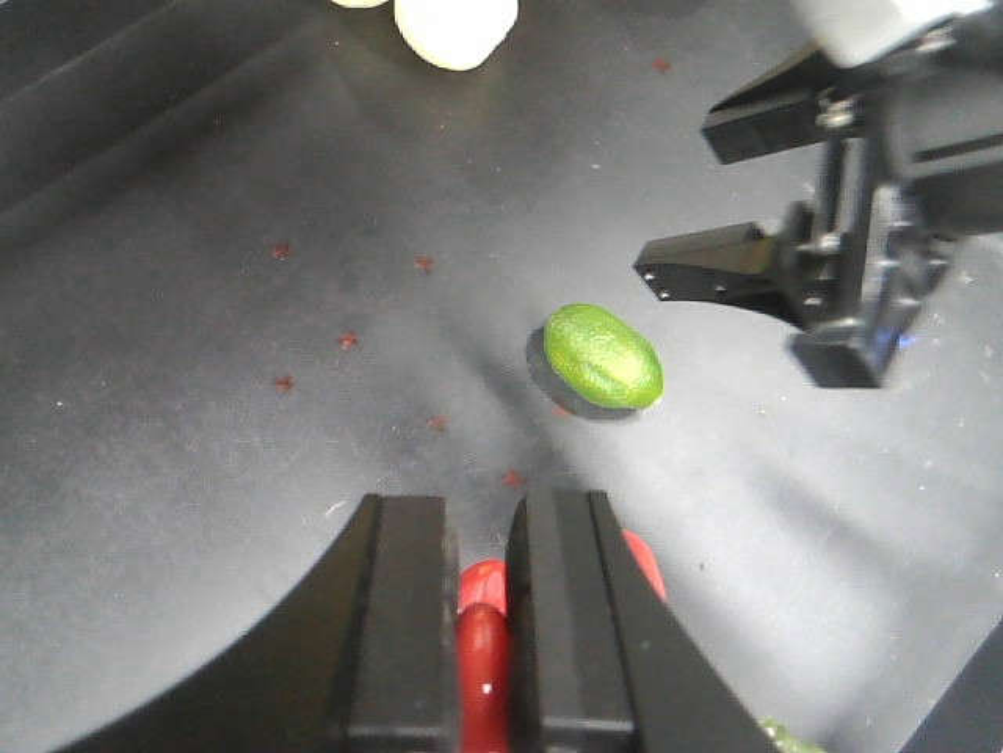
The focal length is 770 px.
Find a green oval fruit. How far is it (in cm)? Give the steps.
Pixel: (593, 352)
Opposite edges: (549, 318), (657, 399)
Size in pixels = sqrt((657 - 549)^2 + (399 - 318)^2) = 135 px
Actual size ≈ 8.2 cm
Depth = focal length * actual size / size in pixels = 770 * 8.2 / 135 = 46.8 cm
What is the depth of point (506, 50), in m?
0.585
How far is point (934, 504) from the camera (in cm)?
50.0
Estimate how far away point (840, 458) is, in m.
0.505
